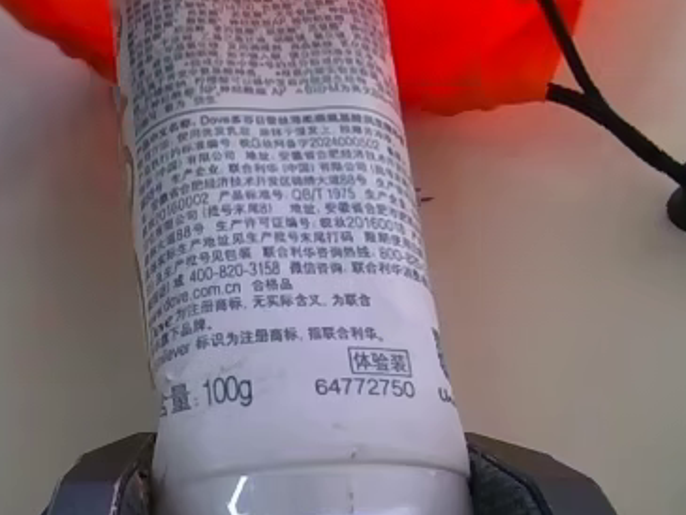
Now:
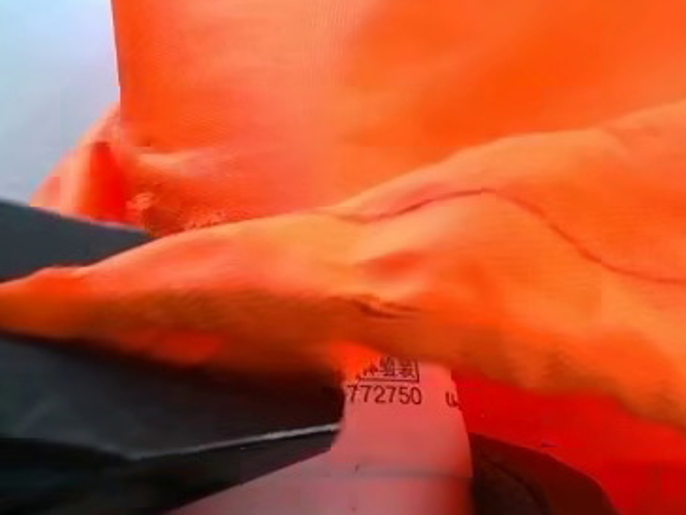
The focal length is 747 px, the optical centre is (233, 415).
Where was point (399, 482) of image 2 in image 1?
moved
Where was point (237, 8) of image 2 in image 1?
out of view
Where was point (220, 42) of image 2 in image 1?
out of view
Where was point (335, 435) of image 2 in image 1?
on the gripper
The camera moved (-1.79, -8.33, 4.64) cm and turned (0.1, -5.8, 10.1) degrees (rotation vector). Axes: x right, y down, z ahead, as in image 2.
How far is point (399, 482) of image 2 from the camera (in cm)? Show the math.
Match in image 1: it moved, so can't triangulate
Estimated depth ≈ 7.9 cm
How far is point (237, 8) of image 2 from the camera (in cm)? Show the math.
Match in image 1: out of view, so can't triangulate
Estimated depth ≈ 8.7 cm
